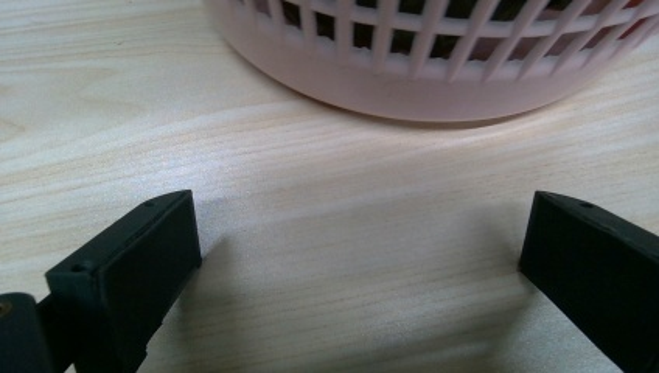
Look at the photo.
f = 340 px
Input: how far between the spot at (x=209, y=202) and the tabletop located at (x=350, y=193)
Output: Approximately 0.048 m
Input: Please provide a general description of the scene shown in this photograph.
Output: The photograph shows a close view of a pale surface with a wood-grain pattern. A pink plastic basket with a lattice side stands at the top of the view, with dark and reddish contents partly visible through its openings. Two black gripper fingers extend into the view from the left and right, with nothing held between them.
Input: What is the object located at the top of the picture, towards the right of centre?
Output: It is a pink plastic basket with a lattice side.
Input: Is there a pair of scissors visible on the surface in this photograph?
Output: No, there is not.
